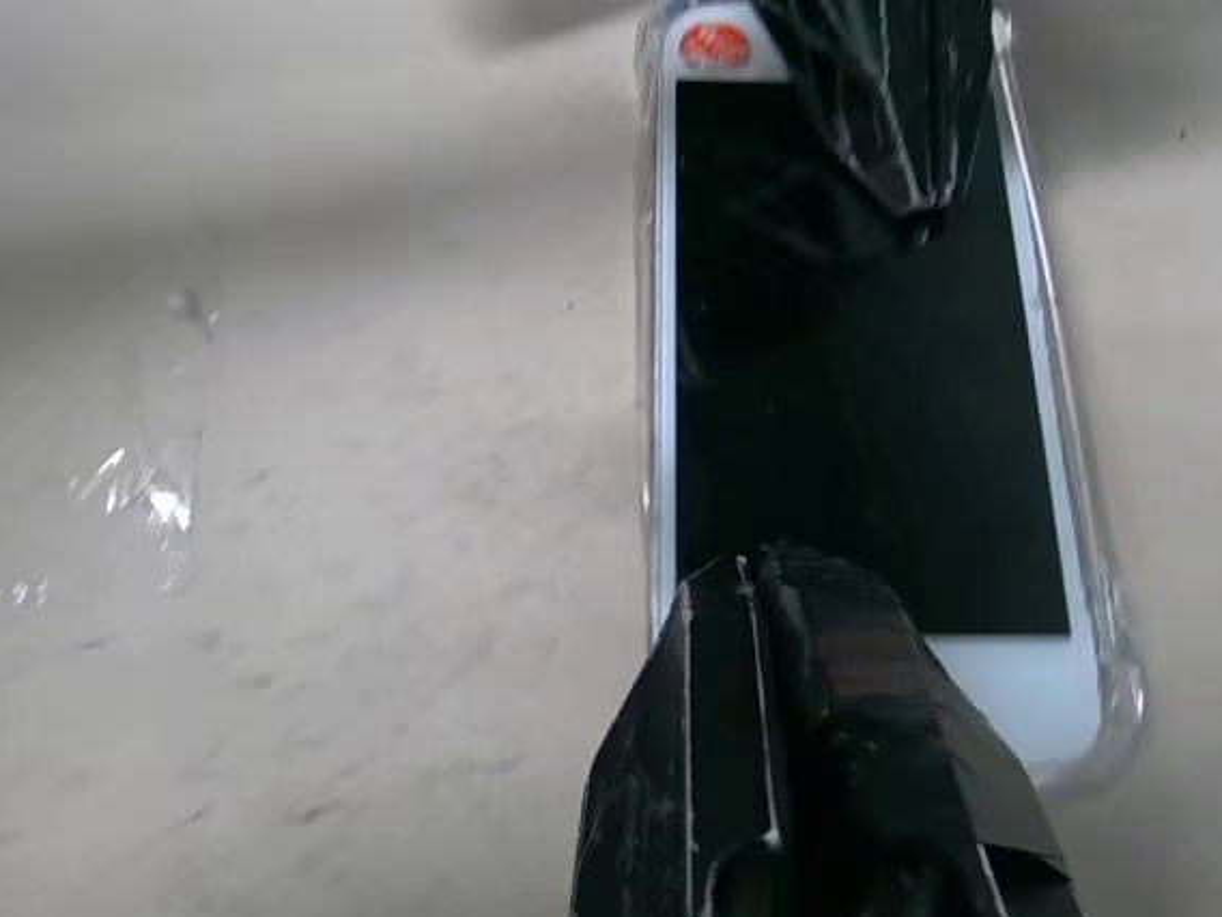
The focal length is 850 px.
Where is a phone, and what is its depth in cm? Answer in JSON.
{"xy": [872, 414], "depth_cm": 11.7}
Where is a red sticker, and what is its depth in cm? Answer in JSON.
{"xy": [715, 44], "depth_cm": 13.3}
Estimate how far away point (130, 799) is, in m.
0.110
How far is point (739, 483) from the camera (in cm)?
11.5
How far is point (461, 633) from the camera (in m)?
0.115
